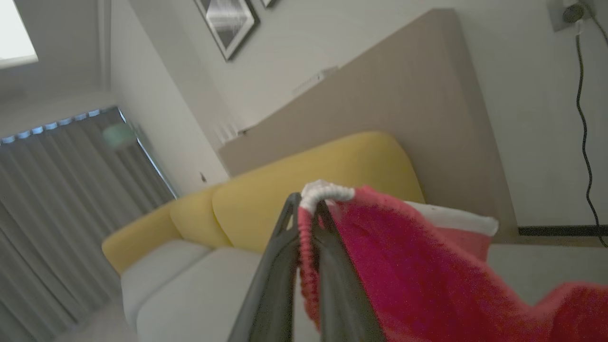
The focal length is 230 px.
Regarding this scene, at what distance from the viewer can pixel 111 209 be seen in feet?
8.93

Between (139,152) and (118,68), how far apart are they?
3.700 ft

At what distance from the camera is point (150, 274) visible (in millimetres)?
1528

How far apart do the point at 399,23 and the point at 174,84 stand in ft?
4.86

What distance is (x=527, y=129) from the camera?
2.424ft

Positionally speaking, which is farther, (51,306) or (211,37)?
(51,306)

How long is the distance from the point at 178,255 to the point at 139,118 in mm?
1800

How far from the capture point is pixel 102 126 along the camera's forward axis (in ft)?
9.19

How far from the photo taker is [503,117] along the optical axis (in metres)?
0.77

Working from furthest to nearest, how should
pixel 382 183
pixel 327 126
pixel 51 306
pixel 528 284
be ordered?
pixel 51 306
pixel 327 126
pixel 382 183
pixel 528 284

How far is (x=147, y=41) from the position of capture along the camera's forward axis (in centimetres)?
154.5

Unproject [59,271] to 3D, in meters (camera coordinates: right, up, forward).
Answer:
(-2.610, -0.961, 2.332)

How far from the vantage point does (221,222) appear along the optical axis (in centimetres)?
141.5

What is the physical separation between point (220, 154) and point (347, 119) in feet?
3.69

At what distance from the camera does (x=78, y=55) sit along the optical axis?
6.941ft

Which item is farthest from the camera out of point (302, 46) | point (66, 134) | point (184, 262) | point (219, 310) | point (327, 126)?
point (66, 134)

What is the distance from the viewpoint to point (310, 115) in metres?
0.98

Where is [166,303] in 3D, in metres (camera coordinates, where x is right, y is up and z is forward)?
(-0.593, -0.526, 0.977)

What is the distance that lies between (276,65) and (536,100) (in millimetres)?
1141

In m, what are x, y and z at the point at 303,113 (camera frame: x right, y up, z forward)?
(-0.001, 0.293, 0.999)

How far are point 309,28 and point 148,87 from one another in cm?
160.4

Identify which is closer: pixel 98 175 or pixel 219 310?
pixel 219 310
